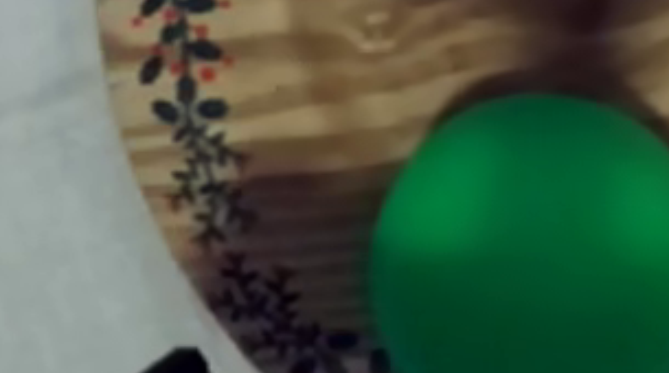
Looking through the camera, the board near column 288, row 55 is about 0.189 metres away.
The distance from the camera to the pear near column 549, row 264 comes out to 0.134 metres.
Of point column 150, row 332 and point column 558, row 275, the more distant from the viewpoint is point column 150, row 332.
Point column 327, row 365 is at a depth of 0.193 metres.
In this image, the depth of point column 297, row 299 is roughly 0.193 metres.
Point column 667, row 367 has a depth from the camera of 0.140 metres.
The z-distance from the camera to point column 60, row 224 is 0.220 metres.
From the lens, point column 132, row 172 is about 0.198 metres away.
